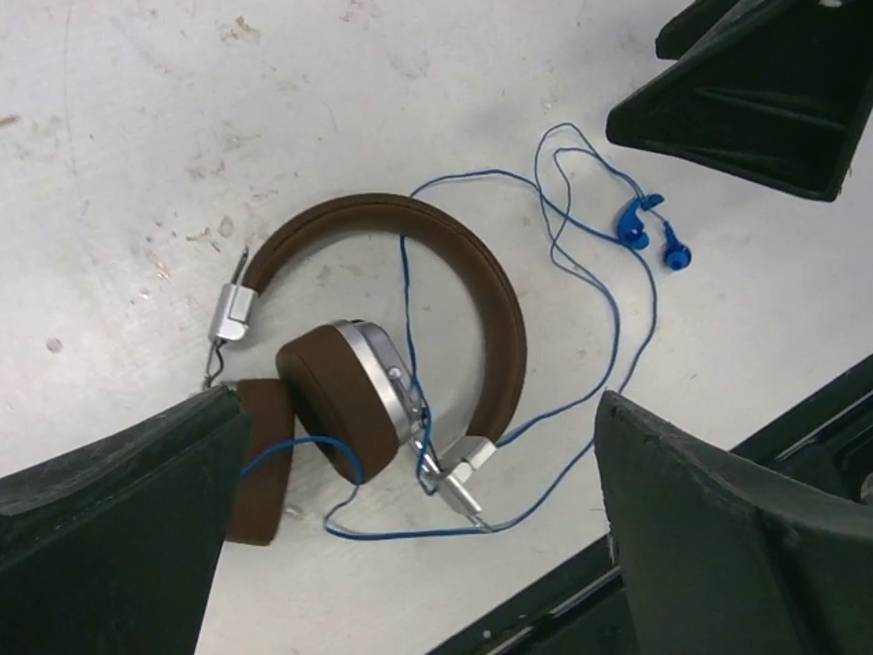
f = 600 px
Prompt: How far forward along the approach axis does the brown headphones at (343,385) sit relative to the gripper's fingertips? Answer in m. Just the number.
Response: 0.061

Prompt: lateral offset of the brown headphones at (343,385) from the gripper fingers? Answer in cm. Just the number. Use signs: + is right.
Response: -3.5

